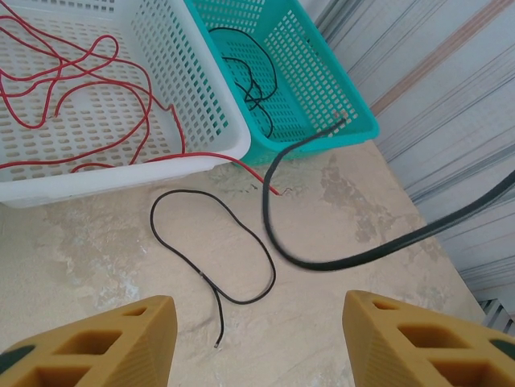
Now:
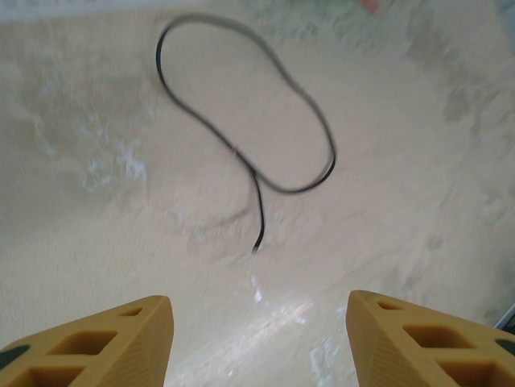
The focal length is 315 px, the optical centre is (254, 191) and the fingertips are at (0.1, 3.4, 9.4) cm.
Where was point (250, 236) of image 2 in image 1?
[214, 338]
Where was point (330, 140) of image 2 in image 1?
[271, 262]
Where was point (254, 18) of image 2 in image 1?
[213, 186]
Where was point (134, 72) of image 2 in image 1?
[134, 225]
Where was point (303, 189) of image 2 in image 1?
[253, 300]
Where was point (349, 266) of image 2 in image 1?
[293, 360]
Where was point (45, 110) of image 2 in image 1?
[75, 254]
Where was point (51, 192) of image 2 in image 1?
[73, 311]
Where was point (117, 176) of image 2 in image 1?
[119, 297]
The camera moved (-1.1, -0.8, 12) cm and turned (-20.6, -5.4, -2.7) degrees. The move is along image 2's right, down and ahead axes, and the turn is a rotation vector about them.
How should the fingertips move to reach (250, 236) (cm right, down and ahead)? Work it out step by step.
Same point in image 1: (214, 338)
Lens distortion: small
Without the rotation = (214, 338) rotated by (20.6, 5.4, 2.7) degrees = (243, 214)
Shift in y = 214 - 236 = -22 px
Pixels from centre = 214 - 191 = 23 px
Depth = (focal length * move down - pixels from centre * move ahead) / shift = (315 * (-0.8) - 23 * 12) / (-22) = (-252 - 276) / (-22) = -528 / (-22) = 24.0 cm
Right of the camera = (x - centre x) * depth / focal length = (250 - 254) * 24.0 / 315 = -0.3 cm
Down from the camera = (y - centre y) * depth / focal length = (236 - 191) * 24.0 / 315 = 3.4 cm
From the fingertips = (right, down, depth) - fingertips = (-0.3, 3.4, 24.0) - (0.1, 3.4, 9.4) = (-0.4, 0.0, 14.6) cm
Between the fingers? no
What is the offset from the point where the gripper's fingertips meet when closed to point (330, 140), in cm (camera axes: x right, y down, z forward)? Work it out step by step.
Same point in image 1: (271, 262)
Lens distortion: small
Without the rotation = (271, 262) rotated by (20.6, 5.4, 2.7) degrees = (300, 149)
Shift in x = 300 - 330 = -30 px
Pixels from centre = 300 - 254 = 46 px
Depth = (focal length * move right - pixels from centre * move ahead) / shift = (315 * (-1.1) - 46 * 12) / (-30) = (-346.5 - 552) / (-30) = -898.5 / (-30) = 29.9 cm
Right of the camera = (x - centre x) * depth / focal length = (330 - 254) * 29.9 / 315 = 7.2 cm
Down from the camera = (y - centre y) * depth / focal length = (140 - 191) * 29.9 / 315 = -4.8 cm
From the fingertips = (right, down, depth) - fingertips = (7.2, -4.8, 29.9) - (0.1, 3.4, 9.4) = (7.1, -8.2, 20.5) cm
Between the fingers? no
